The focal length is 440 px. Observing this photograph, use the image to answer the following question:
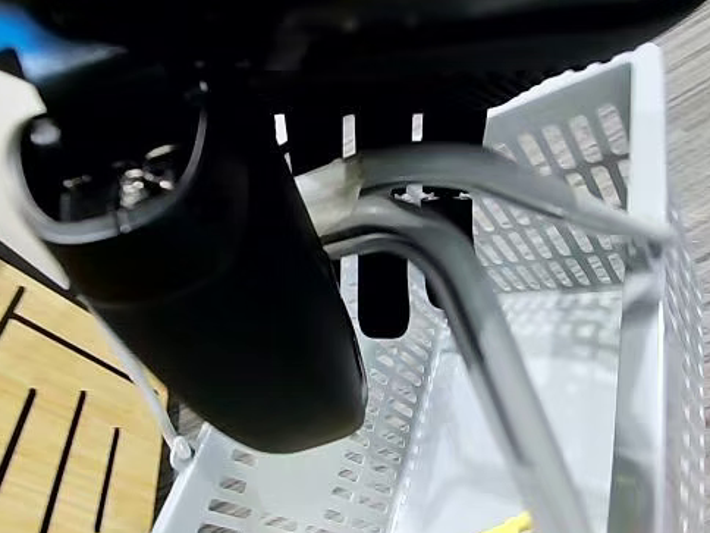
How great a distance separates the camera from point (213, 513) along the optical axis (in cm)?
27.5

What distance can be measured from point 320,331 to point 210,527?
26.0 centimetres

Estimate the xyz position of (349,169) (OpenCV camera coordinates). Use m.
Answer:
(-0.001, -0.019, 0.087)

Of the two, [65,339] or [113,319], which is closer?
[113,319]

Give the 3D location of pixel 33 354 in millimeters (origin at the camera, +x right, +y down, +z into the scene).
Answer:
(-582, 159, 800)

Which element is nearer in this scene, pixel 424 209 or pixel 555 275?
pixel 424 209

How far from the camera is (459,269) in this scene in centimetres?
10.3

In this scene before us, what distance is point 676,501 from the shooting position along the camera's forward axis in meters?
0.184

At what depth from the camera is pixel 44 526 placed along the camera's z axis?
2.187ft

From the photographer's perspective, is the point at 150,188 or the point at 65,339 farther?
the point at 65,339

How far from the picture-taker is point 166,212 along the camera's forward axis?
0.181ft

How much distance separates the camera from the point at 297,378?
0.077m

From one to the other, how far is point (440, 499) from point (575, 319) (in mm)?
180

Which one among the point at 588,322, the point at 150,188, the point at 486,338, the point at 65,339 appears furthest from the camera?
the point at 65,339

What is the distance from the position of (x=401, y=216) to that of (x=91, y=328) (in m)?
1.047

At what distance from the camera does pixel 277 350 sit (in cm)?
7.2

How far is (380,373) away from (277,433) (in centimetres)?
31.9

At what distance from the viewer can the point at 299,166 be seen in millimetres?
94

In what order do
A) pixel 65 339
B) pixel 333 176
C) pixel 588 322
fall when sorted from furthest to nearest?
pixel 65 339
pixel 588 322
pixel 333 176

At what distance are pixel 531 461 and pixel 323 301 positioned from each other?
9.4cm

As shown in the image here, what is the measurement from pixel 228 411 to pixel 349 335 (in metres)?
0.025

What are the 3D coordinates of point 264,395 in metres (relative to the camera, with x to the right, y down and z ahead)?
(-0.016, 0.022, 0.077)

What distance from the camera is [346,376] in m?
0.085
